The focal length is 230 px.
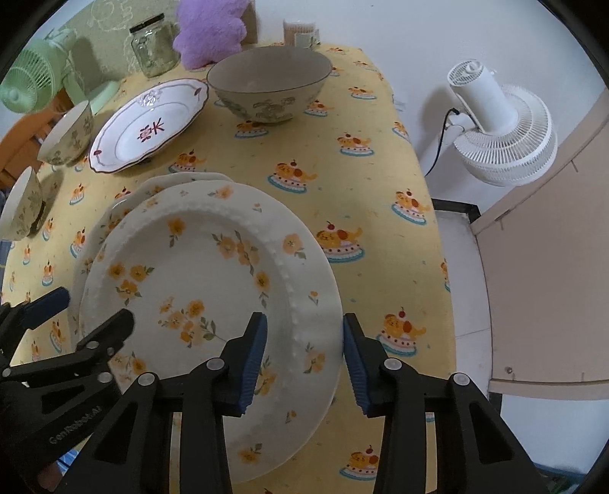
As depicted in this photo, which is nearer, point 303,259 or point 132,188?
point 303,259

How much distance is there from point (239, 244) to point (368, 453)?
188 mm

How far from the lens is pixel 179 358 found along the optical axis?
125mm

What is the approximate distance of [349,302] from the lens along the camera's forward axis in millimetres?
174

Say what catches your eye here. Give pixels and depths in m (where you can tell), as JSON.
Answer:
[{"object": "large bowl", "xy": [266, 87]}, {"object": "glass jar", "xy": [153, 45]}, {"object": "white fan", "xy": [499, 129]}, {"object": "yellow cartoon-print cloth", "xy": [365, 182], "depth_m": 0.209}, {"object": "purple plush", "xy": [213, 30]}, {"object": "red-trimmed white plate", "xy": [149, 125], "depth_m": 0.228}]

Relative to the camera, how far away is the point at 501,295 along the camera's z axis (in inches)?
32.60

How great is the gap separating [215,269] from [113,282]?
3.18 inches

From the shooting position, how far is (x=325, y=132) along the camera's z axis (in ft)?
0.750

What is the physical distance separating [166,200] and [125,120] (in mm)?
252

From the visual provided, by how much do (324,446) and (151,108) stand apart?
17.62 inches

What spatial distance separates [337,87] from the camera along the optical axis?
261mm

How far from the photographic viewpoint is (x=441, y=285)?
7.11 inches

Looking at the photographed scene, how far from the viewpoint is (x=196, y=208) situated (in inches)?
5.35

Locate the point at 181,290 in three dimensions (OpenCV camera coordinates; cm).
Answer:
(-7.8, 1.9, 13.6)

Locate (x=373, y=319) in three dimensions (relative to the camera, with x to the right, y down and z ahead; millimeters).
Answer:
(55, 45, 171)

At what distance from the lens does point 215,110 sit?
0.240m

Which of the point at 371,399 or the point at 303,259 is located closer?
the point at 371,399

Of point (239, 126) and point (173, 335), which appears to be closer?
point (173, 335)
